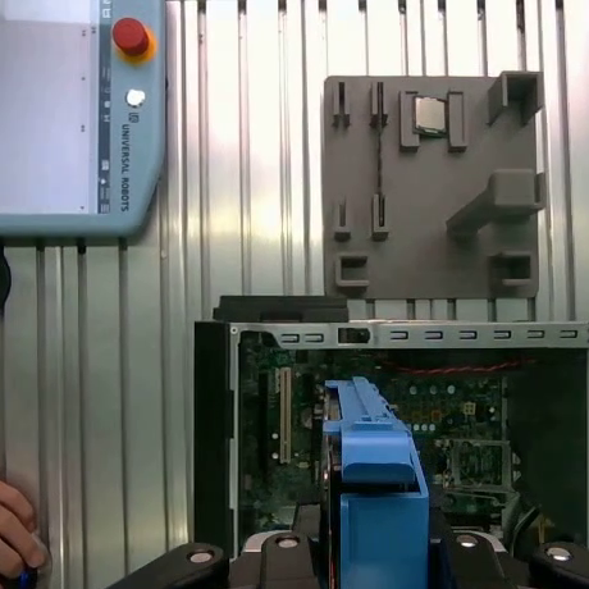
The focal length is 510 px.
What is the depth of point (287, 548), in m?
0.11
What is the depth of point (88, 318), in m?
0.49
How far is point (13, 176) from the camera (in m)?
0.46
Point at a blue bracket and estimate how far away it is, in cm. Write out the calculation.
Position in the image: (384, 498)
Edge pixels: (340, 497), (427, 489)
Size in the image = sqrt((427 - 340)^2 + (497 - 489)^2) = 87 px
Physical size ≈ 2.1 cm
Distance = focal length * physical size / size in the image = 510 * 2.1 / 87 = 12.3 cm
